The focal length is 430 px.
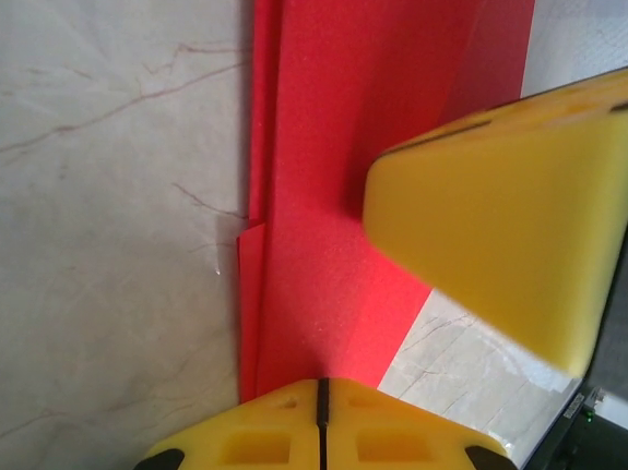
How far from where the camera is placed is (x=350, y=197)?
0.080m

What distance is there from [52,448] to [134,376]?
0.50 inches

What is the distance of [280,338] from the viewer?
7.8 cm

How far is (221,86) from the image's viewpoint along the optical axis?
58mm

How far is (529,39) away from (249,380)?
0.381 feet

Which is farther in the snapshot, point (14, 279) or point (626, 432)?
point (626, 432)

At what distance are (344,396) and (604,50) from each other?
0.576 ft

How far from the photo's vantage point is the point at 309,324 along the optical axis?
8.3 centimetres

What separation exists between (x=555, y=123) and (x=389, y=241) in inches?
1.11

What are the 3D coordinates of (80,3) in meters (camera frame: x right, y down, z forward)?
(-0.024, -0.024, 0.044)

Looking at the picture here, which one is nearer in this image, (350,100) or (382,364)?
(350,100)

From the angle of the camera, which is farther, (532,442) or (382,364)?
(532,442)

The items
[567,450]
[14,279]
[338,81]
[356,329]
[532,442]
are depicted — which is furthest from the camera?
[567,450]

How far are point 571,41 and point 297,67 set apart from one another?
4.90 inches

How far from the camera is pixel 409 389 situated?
5.07 inches

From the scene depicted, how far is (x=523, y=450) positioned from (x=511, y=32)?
295mm

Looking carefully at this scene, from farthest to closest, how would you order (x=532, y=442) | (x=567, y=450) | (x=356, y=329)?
(x=567, y=450) → (x=532, y=442) → (x=356, y=329)

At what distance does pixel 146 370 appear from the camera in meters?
0.062

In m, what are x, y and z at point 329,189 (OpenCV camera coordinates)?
(0.003, -0.008, 0.075)

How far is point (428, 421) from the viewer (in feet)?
0.226

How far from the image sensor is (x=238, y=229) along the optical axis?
0.219ft

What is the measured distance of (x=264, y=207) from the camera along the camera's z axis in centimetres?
6.8

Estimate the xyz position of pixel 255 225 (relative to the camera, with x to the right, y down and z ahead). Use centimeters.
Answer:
(-0.9, -0.2, 6.8)
